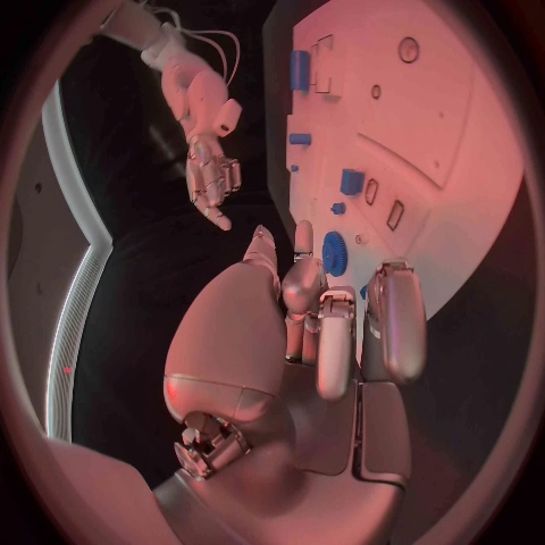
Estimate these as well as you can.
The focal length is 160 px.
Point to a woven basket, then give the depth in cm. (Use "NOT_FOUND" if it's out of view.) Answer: NOT_FOUND
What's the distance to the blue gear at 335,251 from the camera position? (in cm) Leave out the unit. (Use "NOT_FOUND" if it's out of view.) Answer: 22.5
